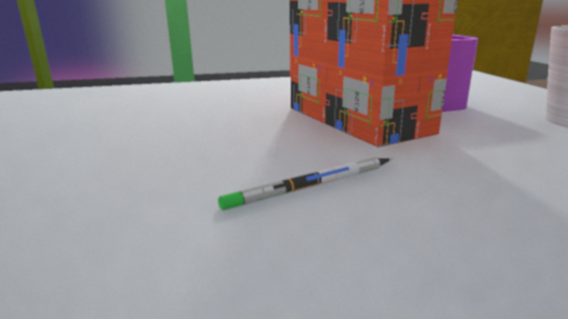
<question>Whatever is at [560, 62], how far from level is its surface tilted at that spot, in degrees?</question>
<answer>Approx. 82°.</answer>
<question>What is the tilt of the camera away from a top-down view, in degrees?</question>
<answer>Approx. 69°.</answer>
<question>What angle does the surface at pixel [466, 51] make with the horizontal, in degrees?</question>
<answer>Approx. 90°.</answer>
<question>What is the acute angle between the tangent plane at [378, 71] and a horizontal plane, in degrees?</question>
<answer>Approx. 90°.</answer>
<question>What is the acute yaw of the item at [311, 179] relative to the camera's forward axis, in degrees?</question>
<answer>Approx. 60°.</answer>
